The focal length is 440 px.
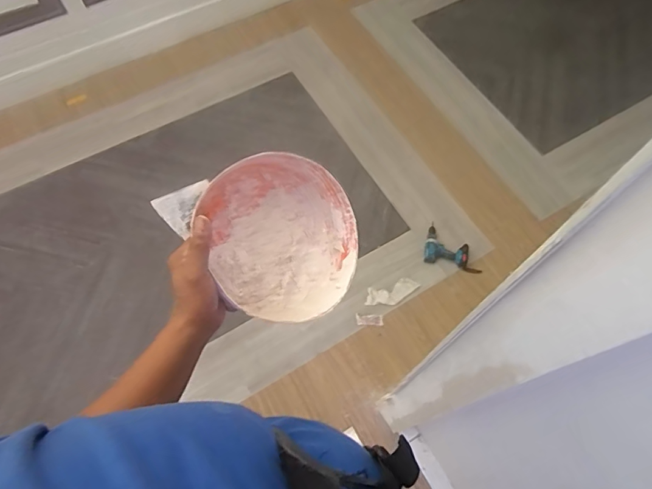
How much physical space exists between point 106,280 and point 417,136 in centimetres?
175.1

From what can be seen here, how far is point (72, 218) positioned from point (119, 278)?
1.266 feet

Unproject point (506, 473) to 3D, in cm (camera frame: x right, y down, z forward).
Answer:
(66.5, 84.4, 162.7)

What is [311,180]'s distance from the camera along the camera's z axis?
1.934 ft

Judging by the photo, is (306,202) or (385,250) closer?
(306,202)

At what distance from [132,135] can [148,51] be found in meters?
0.577

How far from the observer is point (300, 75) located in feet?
8.312

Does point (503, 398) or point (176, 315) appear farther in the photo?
point (503, 398)

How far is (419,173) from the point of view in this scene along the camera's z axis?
227.9 cm

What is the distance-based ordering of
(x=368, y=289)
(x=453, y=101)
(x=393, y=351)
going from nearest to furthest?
(x=393, y=351)
(x=368, y=289)
(x=453, y=101)

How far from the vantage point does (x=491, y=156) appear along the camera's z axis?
94.80 inches

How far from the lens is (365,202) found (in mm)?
2281

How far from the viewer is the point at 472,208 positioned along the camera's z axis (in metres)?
2.227

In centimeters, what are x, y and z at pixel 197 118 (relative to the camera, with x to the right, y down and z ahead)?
(-71.6, -70.2, 245.5)

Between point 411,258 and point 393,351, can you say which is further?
point 411,258

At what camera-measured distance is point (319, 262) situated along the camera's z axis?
61.4 cm

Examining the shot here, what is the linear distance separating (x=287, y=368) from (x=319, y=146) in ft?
3.905

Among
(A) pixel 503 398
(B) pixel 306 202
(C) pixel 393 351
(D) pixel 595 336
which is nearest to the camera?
(D) pixel 595 336

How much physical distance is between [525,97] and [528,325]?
7.799 feet

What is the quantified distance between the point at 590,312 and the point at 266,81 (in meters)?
2.376

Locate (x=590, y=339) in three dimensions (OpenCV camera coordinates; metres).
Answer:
(0.294, 0.106, 0.491)

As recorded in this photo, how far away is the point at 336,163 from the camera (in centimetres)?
236.3

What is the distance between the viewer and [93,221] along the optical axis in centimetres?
215.3
